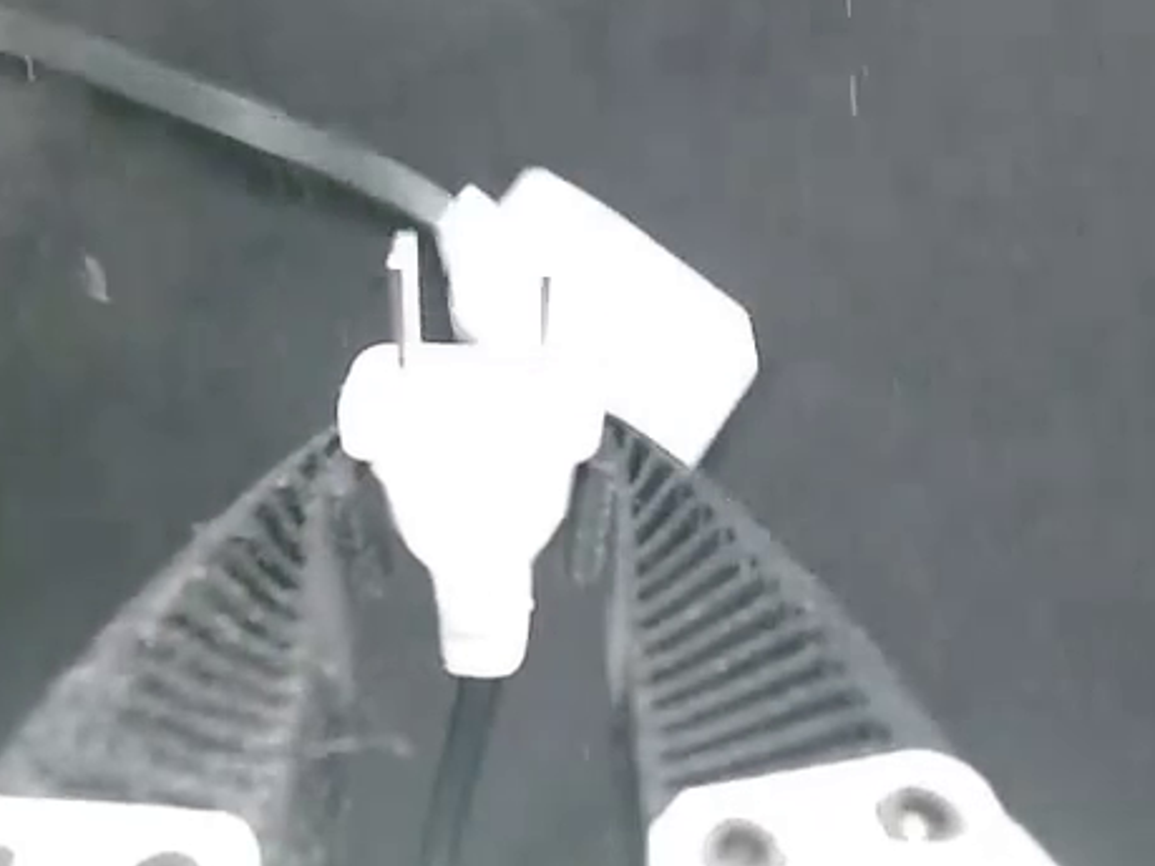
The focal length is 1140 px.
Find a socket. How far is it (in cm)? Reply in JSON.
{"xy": [632, 331], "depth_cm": 19.8}
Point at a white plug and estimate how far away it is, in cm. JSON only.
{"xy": [474, 494], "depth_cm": 11.7}
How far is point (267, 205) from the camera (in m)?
0.211
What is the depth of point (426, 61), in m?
0.223
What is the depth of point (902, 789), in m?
0.077
